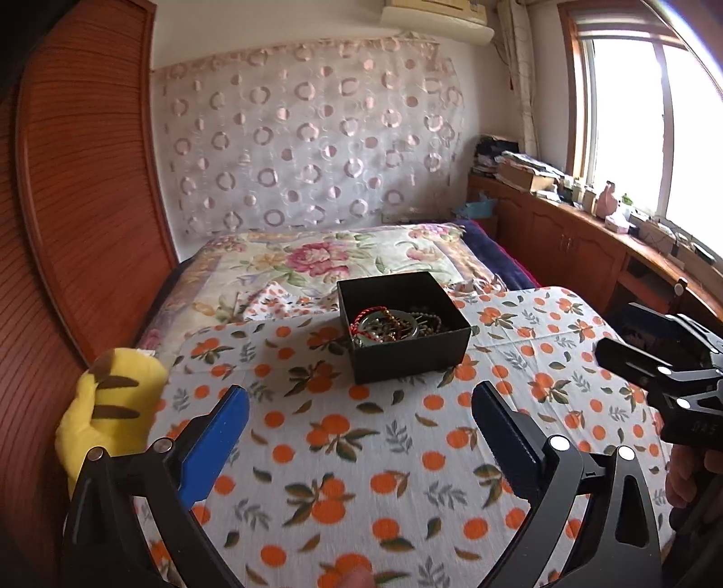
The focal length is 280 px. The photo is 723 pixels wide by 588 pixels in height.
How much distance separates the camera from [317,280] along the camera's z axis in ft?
3.353

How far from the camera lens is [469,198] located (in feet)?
6.838

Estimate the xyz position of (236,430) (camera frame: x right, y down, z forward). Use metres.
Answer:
(-0.049, 0.048, 0.094)

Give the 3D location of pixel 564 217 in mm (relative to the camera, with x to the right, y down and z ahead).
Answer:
(1124, -500, 1176)

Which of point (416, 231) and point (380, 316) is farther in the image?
point (416, 231)

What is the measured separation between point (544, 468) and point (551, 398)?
0.265m

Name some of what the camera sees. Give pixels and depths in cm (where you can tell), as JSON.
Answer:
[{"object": "cluttered wooden counter", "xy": [588, 226], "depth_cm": 102.5}, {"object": "black open box", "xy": [409, 355], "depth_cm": 27.7}, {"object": "yellow striped plush toy", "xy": [108, 416]}, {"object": "orange-print cloth", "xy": [384, 452], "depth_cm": 22.5}, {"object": "floral bed", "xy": [316, 263], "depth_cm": 112.5}]

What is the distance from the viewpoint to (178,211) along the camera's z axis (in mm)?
1749

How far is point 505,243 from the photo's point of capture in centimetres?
175.7

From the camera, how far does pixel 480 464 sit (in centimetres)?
20.6

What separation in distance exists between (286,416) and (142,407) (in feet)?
1.115

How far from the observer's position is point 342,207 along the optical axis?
2.043 m

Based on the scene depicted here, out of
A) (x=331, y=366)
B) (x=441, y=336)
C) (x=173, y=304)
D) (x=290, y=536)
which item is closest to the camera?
(x=290, y=536)

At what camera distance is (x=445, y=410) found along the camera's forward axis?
0.848 feet

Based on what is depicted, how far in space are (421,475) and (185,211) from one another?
2298 millimetres

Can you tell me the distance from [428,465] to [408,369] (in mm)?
107

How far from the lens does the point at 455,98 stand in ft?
5.327

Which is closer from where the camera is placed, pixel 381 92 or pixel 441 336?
pixel 441 336
